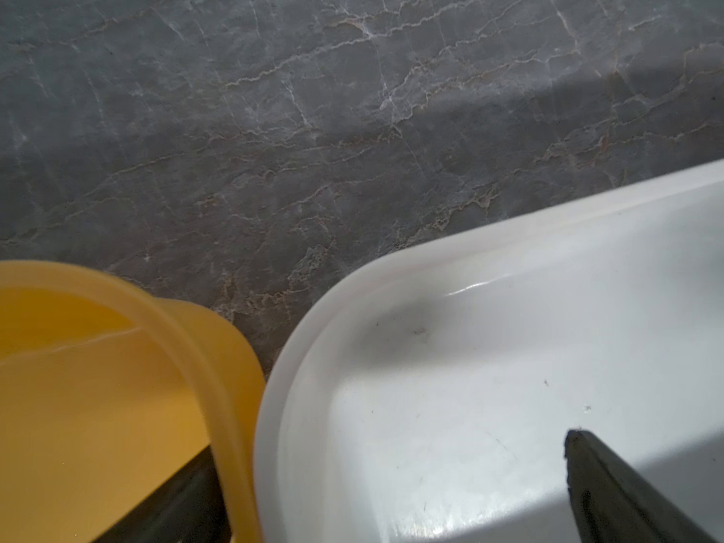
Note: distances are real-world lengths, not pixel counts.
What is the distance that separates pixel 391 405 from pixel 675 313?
0.14 meters

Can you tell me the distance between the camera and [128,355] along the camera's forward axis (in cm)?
14.6

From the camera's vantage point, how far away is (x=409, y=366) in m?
0.14

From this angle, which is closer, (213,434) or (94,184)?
(213,434)

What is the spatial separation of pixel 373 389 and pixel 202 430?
0.07m

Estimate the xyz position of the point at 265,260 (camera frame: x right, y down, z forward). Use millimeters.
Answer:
(-41, -5, 149)

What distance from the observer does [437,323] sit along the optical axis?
0.14 m

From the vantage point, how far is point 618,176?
0.15 m

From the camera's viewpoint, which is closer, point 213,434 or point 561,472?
point 213,434

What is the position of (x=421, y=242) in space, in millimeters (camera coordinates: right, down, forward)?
(28, -13, 148)

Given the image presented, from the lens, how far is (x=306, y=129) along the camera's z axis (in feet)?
0.50

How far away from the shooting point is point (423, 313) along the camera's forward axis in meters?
0.14

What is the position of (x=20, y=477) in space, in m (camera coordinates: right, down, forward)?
(-0.131, 0.075, 0.144)

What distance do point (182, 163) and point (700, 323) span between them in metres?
0.25

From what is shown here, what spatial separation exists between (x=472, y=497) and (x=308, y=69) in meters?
0.20

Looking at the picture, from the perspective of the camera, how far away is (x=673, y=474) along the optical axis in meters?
0.14

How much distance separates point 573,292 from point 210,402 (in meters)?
0.15

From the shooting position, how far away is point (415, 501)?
0.14m

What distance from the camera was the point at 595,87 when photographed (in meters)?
0.15

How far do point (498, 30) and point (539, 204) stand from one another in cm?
8.3
